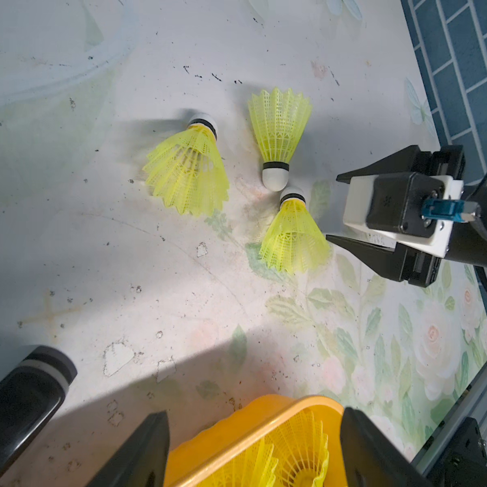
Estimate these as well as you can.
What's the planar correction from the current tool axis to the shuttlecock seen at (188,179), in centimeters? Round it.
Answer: Shift 5 centimeters left and 4 centimeters up.
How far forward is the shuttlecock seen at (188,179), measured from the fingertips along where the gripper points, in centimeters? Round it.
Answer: Something like 17 centimeters.
